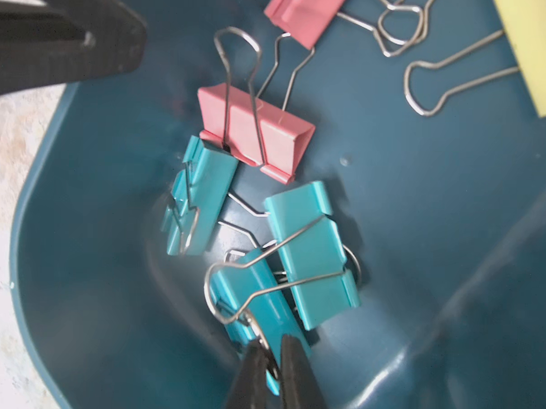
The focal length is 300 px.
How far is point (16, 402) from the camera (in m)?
0.219
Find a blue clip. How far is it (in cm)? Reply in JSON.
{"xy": [202, 183], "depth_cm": 13.9}
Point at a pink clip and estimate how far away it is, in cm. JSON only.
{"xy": [305, 5], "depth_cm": 12.0}
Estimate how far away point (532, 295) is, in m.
0.097
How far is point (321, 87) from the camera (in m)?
0.133
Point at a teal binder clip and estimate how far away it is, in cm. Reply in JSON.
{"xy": [265, 321], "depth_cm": 12.9}
